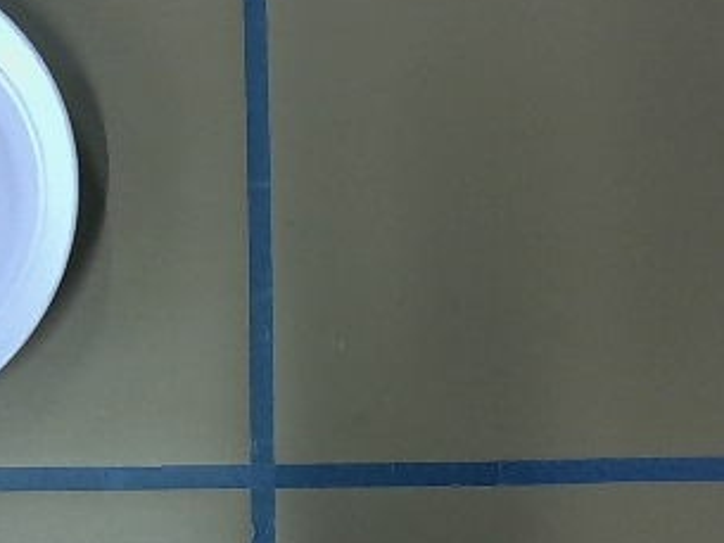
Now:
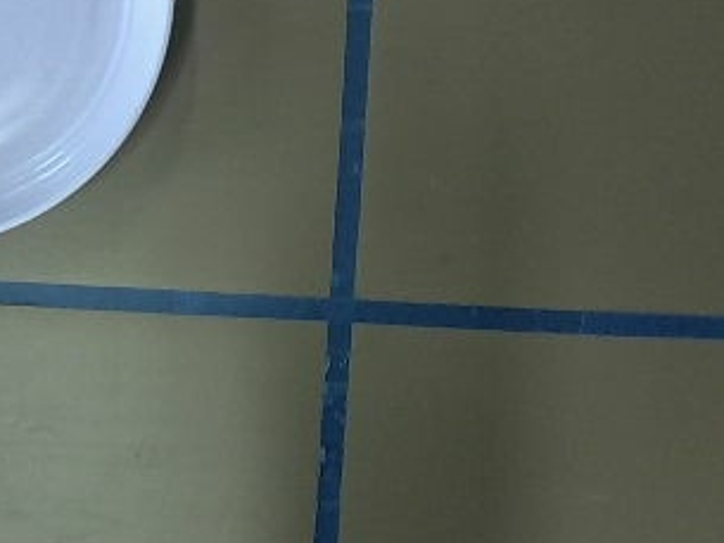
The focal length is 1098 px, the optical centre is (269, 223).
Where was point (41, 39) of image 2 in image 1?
out of view
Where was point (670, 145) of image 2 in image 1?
[566, 294]
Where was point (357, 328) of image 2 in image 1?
[280, 493]
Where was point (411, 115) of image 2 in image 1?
[315, 282]
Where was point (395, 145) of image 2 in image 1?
[302, 312]
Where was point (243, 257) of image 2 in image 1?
[164, 429]
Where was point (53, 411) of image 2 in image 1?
out of view
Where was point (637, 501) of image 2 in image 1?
out of view
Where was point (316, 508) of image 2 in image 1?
out of view
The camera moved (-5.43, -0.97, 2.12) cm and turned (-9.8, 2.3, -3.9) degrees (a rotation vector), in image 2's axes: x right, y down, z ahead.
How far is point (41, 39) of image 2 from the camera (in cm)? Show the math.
In image 1: out of view, so can't triangulate
Depth by eye ≈ 42.7 cm
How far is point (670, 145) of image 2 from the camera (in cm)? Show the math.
In image 1: (566, 294)
Lens distortion: small
With the camera's turn undone = (566, 294) rotated by (9.8, -2.3, 3.9) degrees = (521, 124)
Shift in x = 521 − 670 = -149 px
Pixels from centre = 521 − 269 = 252 px
Depth = (focal length × move right − pixels from centre × move ahead) ÷ shift = (1098 × (-5.43) − 252 × 2.12) ÷ (-149) = (-5962.14 − 534.24) ÷ (-149) = -6496.38 ÷ (-149) = 43.6 cm
